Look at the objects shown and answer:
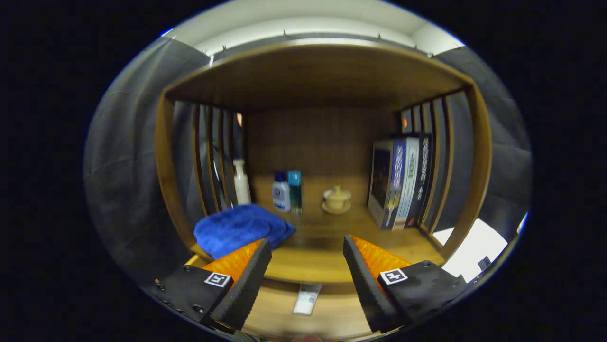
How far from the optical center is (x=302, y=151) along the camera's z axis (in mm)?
516

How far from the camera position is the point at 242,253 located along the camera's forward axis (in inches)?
4.20

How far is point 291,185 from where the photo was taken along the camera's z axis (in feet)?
1.438

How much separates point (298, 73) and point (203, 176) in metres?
0.334

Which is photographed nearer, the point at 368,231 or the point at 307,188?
the point at 368,231

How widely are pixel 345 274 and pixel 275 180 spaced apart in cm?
35.2

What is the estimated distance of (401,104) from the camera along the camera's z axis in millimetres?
346

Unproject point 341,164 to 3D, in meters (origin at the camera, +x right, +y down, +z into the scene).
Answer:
(0.114, -0.050, 0.509)

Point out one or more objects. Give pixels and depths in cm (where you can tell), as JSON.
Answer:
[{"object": "drawer", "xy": [308, 313]}, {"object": "folded blue towel", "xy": [239, 229], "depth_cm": 26.9}, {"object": "countertop", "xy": [327, 237], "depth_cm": 33.7}, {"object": "white pump bottle", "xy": [241, 183], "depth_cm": 44.0}, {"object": "teal bottle", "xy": [294, 190], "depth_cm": 44.1}, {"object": "saucer", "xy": [336, 212], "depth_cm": 44.7}]

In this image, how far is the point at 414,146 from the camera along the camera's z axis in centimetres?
28.1

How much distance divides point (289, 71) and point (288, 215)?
1.397 feet

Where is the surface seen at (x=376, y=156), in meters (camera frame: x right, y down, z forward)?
(0.201, -0.069, 0.417)

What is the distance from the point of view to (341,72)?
0.705 ft

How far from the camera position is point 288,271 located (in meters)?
0.226

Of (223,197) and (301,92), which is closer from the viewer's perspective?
(301,92)

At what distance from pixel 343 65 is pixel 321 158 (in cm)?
35.7

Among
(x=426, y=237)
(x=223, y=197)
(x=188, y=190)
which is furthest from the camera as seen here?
(x=188, y=190)

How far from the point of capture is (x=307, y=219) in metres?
0.434
